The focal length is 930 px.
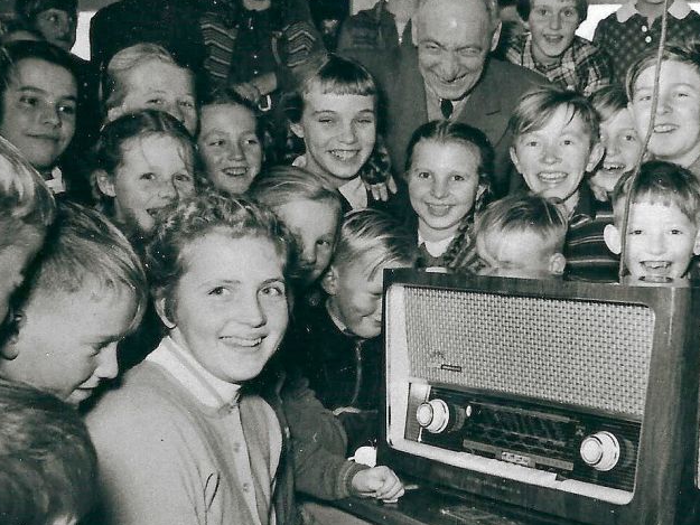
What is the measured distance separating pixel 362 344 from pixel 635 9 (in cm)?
201

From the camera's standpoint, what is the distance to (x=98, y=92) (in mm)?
2903

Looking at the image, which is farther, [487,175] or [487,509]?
[487,175]

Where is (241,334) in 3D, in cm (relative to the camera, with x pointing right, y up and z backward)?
(-17, -11, -145)

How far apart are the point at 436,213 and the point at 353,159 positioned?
0.35 m

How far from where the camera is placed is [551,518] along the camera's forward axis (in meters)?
1.22

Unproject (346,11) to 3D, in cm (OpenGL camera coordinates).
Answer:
(-2, 138, -512)

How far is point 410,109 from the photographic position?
2.85 meters

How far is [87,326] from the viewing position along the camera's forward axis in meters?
1.46

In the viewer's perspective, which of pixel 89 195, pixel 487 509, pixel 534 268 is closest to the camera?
pixel 487 509

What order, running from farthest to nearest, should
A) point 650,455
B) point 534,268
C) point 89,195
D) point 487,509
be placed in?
point 89,195
point 534,268
point 487,509
point 650,455

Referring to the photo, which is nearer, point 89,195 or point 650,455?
point 650,455

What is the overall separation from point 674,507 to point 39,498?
0.71 m

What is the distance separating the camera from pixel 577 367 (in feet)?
3.92

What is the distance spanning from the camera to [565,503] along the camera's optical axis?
3.92 ft

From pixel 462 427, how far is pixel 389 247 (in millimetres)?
875

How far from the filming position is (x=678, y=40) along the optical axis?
10.2ft

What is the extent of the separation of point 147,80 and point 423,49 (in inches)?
32.0

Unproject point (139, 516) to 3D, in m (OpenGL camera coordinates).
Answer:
(-0.28, -0.34, -1.26)

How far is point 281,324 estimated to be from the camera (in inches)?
58.7

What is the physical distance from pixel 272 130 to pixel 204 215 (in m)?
1.44

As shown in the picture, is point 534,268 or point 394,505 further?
point 534,268

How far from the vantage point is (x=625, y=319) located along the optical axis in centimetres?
113
